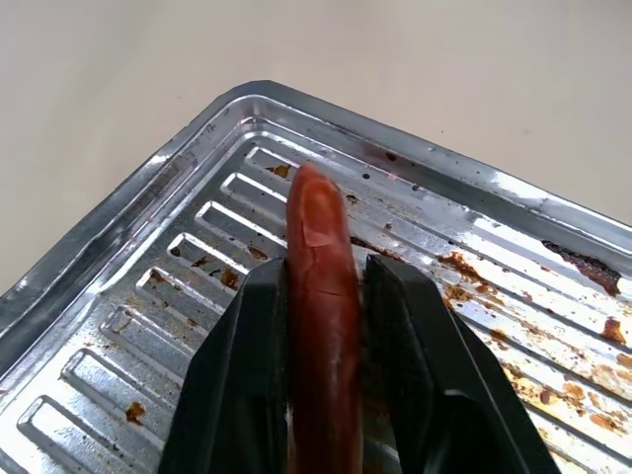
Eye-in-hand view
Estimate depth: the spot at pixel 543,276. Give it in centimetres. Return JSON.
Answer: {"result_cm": 11.2}
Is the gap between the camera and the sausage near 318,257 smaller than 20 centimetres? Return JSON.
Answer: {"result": true}
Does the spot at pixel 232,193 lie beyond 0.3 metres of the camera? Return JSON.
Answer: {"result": false}
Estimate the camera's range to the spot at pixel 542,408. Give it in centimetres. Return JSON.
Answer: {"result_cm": 9.5}
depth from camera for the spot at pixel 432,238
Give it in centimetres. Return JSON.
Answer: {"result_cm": 11.9}
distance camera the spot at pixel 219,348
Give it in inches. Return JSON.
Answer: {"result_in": 2.6}
